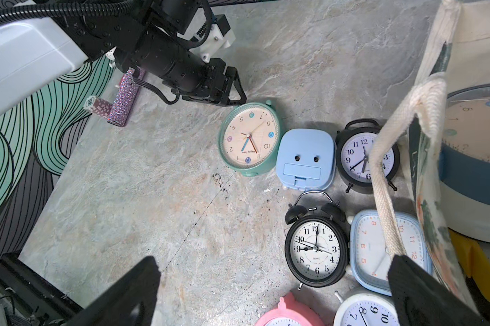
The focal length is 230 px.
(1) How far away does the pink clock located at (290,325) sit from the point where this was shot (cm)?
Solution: 29.2
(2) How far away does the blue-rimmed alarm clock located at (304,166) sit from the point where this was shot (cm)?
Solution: 35.8
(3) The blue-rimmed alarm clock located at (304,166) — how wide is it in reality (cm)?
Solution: 8.8
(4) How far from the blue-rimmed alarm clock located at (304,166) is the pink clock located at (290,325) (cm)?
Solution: 19.1
